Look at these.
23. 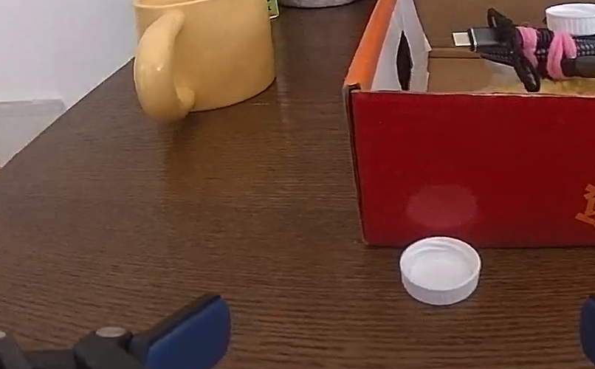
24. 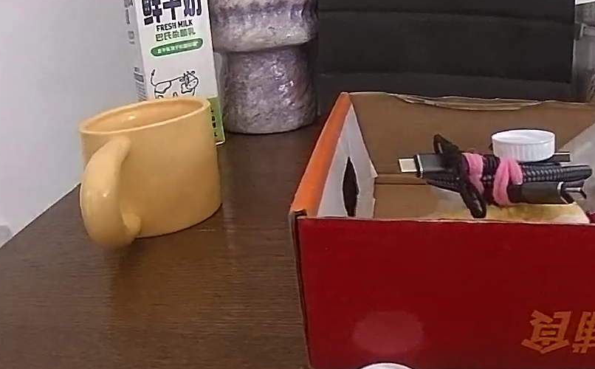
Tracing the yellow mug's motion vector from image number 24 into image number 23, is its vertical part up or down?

up

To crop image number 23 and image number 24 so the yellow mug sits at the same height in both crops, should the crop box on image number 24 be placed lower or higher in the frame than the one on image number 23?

lower

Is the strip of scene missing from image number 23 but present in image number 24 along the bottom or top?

top

